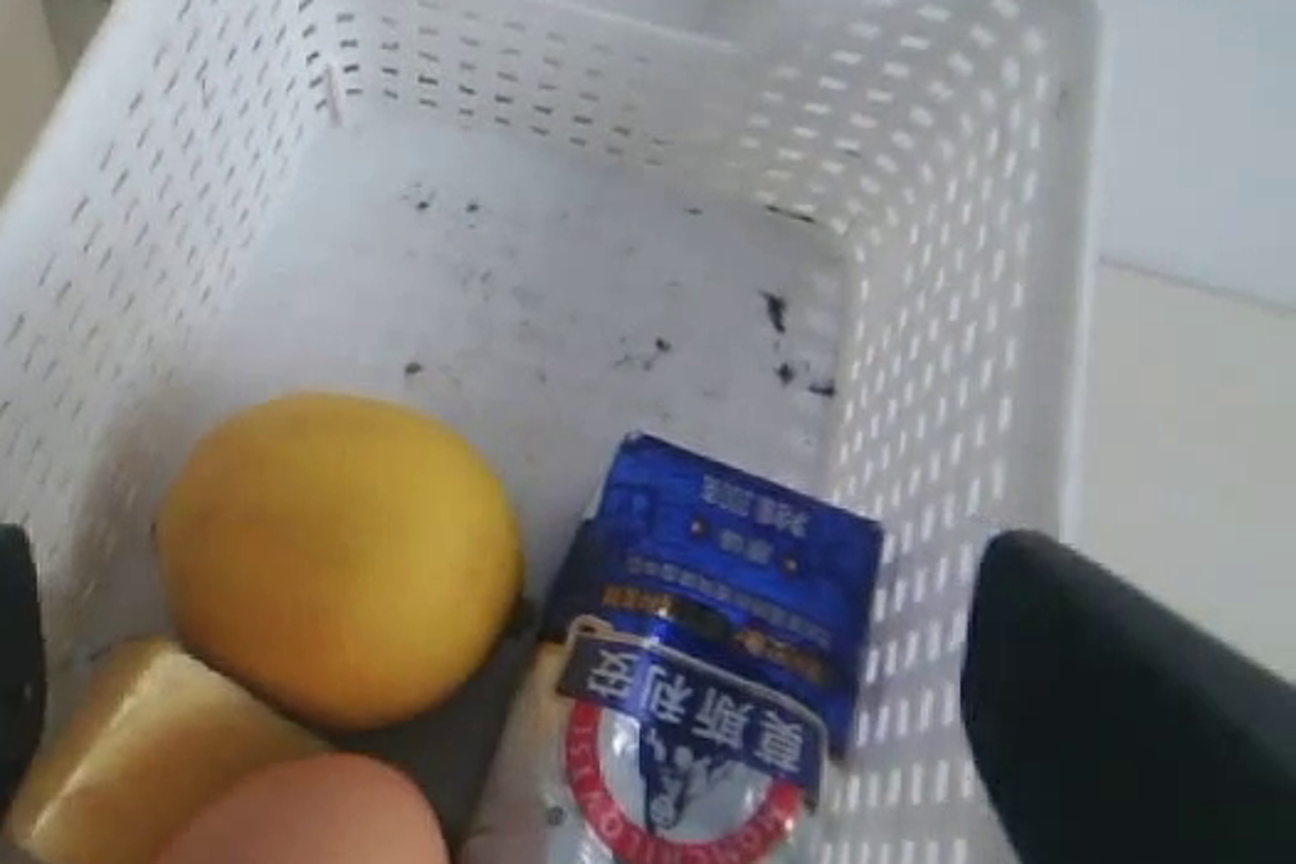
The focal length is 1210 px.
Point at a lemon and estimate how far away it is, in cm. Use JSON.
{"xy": [339, 556], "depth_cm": 18.4}
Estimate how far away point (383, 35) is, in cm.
25.8
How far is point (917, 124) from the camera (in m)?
0.23
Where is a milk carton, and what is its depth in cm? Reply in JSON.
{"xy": [692, 724], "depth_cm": 17.9}
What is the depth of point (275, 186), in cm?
26.2
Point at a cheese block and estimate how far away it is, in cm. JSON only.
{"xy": [124, 746], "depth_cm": 17.5}
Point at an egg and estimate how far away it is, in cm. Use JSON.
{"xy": [297, 847], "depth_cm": 15.9}
